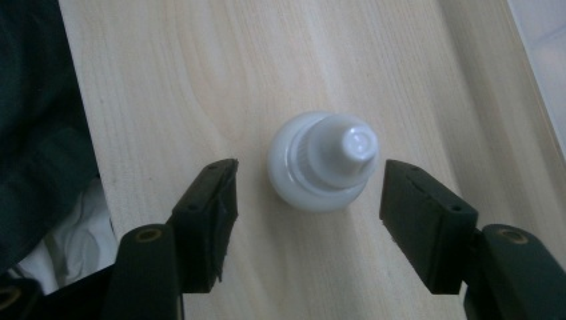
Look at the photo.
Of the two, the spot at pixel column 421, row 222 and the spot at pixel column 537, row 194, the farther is the spot at pixel column 537, row 194.
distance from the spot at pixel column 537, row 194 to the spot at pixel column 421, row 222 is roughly 10.8 centimeters
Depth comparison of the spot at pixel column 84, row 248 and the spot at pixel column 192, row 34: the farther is the spot at pixel column 84, row 248.
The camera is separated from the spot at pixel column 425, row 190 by 7.7 centimeters.
